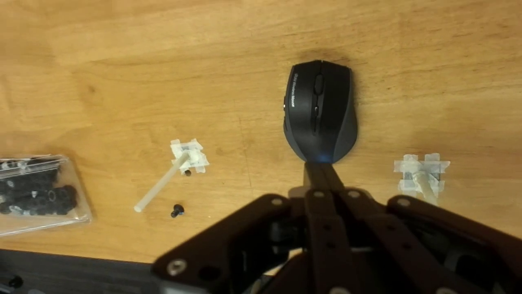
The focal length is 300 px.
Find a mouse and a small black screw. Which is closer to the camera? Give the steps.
Mouse: at (319, 102), depth ≈ 26.3 cm
Small black screw: at (178, 210), depth ≈ 39.7 cm
Depths: 26.3 < 39.7
Closer to the camera: mouse
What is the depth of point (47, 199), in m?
0.452
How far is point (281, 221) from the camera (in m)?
0.118
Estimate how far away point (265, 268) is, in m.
0.116
